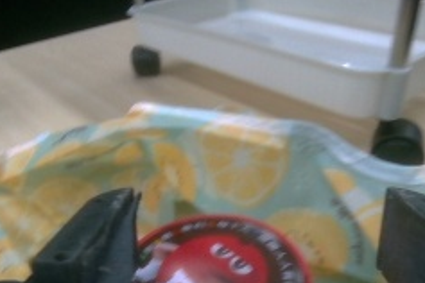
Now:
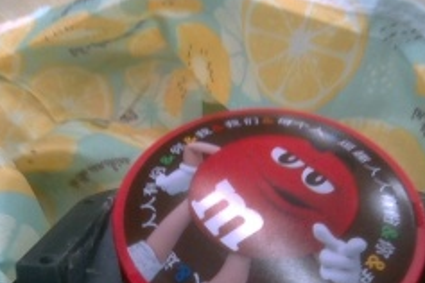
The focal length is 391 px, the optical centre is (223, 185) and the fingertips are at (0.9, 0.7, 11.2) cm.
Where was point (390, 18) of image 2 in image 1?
[303, 137]
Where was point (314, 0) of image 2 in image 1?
[247, 128]
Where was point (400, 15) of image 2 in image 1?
[310, 134]
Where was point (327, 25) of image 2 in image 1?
[258, 145]
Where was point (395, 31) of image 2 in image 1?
[308, 145]
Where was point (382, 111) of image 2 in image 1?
[309, 202]
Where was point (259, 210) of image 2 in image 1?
out of view
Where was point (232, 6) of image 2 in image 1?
[189, 134]
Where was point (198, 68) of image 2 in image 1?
[169, 174]
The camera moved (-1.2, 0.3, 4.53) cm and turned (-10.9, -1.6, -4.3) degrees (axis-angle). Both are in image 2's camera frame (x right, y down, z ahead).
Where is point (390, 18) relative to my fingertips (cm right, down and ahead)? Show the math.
Match in image 1: (303, 137)
Lens distortion: small
With the camera's turn undone = (303, 137) rotated by (10.9, 1.6, 4.3) degrees = (324, 65)
Shift in x = 324 - 390 = -66 px
Pixels from centre = 324 - 223 = 101 px
Depth = (focal length * move right - pixels from centre * move ahead) / shift = (391 * (-1.2) - 101 * 4.53) / (-66) = (-469.2 - 457.53) / (-66) = -926.73 / (-66) = 14.0 cm
Right of the camera = (x - centre x) * depth / focal length = (390 - 223) * 14.0 / 391 = 6.0 cm
Down from the camera = (y - centre y) * depth / focal length = (18 - 185) * 14.0 / 391 = -6.0 cm
From the fingertips = (right, down, depth) - fingertips = (6.0, -6.0, 14.0) - (0.9, 0.7, 11.2) = (5.1, -6.7, 2.8) cm
Between the fingers? no
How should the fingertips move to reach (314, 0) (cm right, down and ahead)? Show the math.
Match in image 1: (247, 128)
Lens distortion: small
With the camera's turn undone = (247, 128) rotated by (10.9, 1.6, 4.3) degrees = (267, 51)
Shift in y = 51 - 0 = 51 px
Pixels from centre = 51 - 185 = -134 px
Depth = (focal length * move down - pixels from centre * move ahead) / shift = (391 * 0.3 - (-134) * 4.53) / 51 = (117.3 - (-607.02)) / 51 = 724.32 / 51 = 14.2 cm
Right of the camera = (x - centre x) * depth / focal length = (314 - 223) * 14.2 / 391 = 3.3 cm
Down from the camera = (y - centre y) * depth / focal length = (0 - 185) * 14.2 / 391 = -6.7 cm
From the fingertips = (right, down, depth) - fingertips = (3.3, -6.7, 14.2) - (0.9, 0.7, 11.2) = (2.4, -7.4, 3.0) cm
Between the fingers? no
